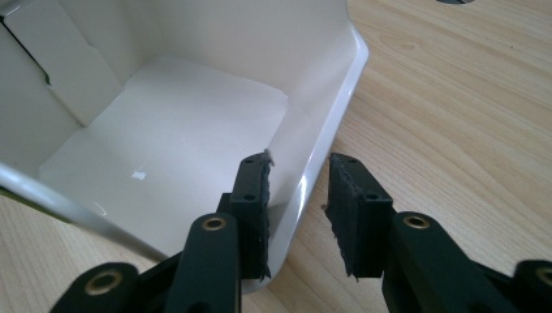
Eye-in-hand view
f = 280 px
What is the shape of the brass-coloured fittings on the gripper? The brass-coloured fittings are round and ring-like.
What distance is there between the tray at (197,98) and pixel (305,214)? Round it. Approximately 4 in.
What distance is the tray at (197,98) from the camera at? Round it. The camera is 8 in from the tray at (197,98).
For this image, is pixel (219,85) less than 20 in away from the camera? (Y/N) Y.
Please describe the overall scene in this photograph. A white, open container with raised sides rests on a surface with a light wood-grain finish. The two dark jaws of a gripper extend from the bottom of the view, one on each side of the container's wall.
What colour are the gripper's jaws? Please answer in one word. Black
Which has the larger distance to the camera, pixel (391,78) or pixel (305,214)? It's pixel (391,78).
